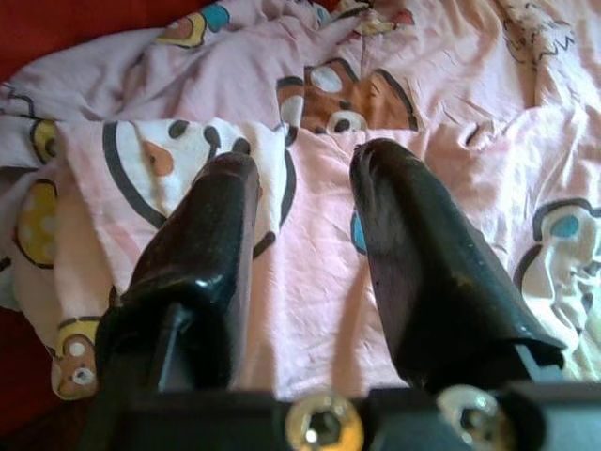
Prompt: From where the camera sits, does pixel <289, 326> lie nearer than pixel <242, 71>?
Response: Yes.

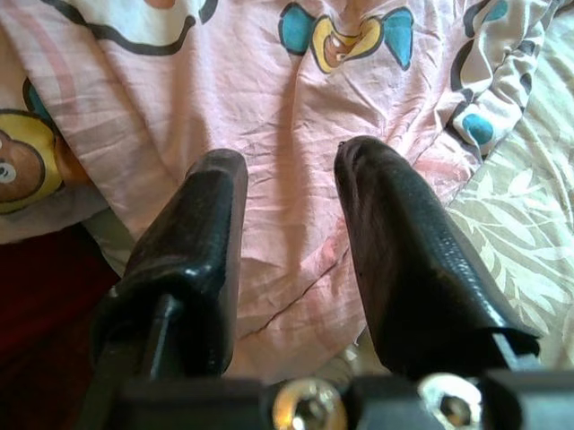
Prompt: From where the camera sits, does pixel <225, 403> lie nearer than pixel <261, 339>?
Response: Yes.

